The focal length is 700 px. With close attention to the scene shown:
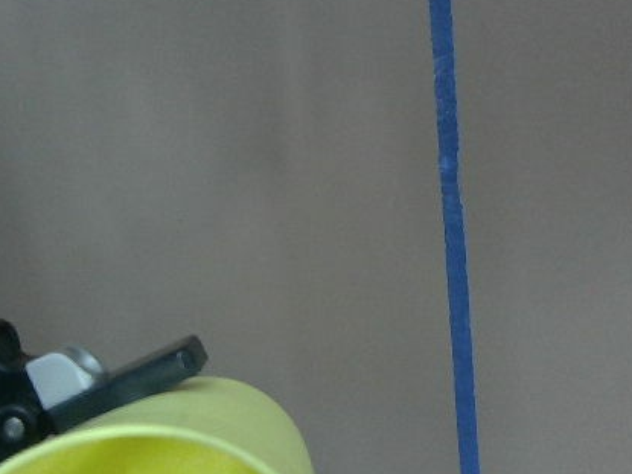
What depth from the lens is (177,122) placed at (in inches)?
14.98

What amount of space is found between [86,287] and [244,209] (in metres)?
0.13

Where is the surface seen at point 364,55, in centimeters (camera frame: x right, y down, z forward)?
(2.3, -8.5, 33.1)

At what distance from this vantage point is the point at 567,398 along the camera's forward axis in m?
0.35

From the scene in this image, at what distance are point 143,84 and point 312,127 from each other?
0.335 ft

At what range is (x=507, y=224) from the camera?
0.33 metres

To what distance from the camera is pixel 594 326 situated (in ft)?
1.09

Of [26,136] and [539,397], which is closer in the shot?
[539,397]

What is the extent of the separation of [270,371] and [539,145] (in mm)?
195

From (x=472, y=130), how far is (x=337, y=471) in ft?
0.70

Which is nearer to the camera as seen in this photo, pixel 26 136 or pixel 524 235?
pixel 524 235

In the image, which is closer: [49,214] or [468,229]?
[468,229]

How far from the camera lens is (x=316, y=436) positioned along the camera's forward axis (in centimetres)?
41.1

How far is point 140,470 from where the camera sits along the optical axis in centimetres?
20.0

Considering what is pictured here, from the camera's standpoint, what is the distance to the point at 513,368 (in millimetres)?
353

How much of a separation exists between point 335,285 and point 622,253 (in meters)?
0.14

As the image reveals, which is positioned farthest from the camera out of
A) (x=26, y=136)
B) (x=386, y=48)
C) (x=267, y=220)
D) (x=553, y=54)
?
(x=26, y=136)

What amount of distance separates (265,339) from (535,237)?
160mm

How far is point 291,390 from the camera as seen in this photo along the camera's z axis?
408 millimetres

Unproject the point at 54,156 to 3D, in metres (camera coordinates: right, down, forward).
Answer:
(-0.161, -0.050, 0.420)

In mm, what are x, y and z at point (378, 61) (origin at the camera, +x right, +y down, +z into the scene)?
(29, -82, 330)

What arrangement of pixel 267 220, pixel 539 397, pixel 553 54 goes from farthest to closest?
pixel 267 220
pixel 539 397
pixel 553 54

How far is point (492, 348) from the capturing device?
0.35 m
